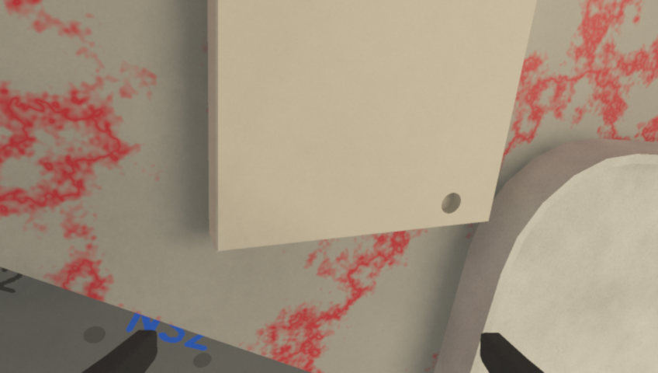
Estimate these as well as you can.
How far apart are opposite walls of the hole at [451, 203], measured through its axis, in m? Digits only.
0.008
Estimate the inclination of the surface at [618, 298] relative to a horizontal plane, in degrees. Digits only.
0
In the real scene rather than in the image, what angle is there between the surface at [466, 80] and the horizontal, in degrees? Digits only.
0
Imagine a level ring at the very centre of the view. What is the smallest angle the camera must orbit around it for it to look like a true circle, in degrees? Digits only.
31
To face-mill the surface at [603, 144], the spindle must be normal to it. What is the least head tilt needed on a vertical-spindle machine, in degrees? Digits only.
89
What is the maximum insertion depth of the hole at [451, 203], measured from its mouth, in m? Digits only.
0.004
